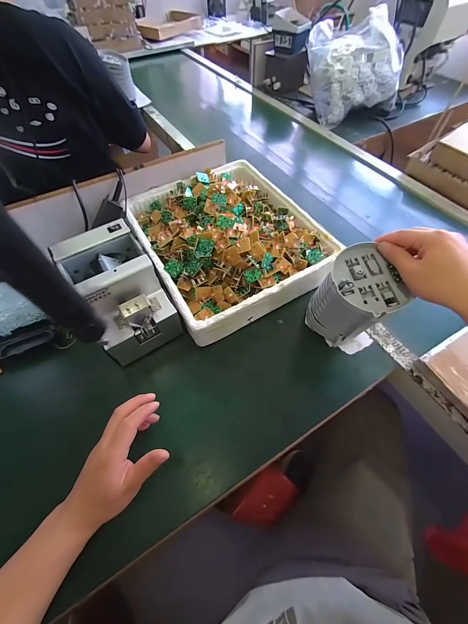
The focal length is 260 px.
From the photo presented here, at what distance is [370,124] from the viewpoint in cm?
95.6

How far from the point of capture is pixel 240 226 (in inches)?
18.98

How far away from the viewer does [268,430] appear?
1.584 feet

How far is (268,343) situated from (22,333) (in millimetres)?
461

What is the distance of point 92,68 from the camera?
69.4cm

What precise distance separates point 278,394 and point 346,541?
0.27 m

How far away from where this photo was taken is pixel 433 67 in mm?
1180

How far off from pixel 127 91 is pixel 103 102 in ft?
1.41

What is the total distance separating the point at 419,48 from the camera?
1.04m

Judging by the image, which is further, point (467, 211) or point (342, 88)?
point (342, 88)

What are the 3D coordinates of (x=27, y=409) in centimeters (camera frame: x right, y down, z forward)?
(-36.7, 17.3, 45.8)

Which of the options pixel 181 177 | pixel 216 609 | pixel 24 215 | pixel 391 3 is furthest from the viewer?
pixel 391 3

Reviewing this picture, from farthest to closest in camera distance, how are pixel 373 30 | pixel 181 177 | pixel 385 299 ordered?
pixel 373 30 → pixel 181 177 → pixel 385 299

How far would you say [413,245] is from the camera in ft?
1.02

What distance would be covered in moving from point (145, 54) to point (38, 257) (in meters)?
2.10

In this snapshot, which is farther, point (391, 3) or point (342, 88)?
point (391, 3)

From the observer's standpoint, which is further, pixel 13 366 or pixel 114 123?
pixel 114 123

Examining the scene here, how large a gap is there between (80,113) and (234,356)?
2.614 feet

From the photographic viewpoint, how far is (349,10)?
120.4cm

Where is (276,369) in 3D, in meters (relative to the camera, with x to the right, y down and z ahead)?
(0.083, 0.113, 0.506)

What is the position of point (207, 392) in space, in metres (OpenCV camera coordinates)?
(-0.048, 0.142, 0.458)

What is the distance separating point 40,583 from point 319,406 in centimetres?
43.6

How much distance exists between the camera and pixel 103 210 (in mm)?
547
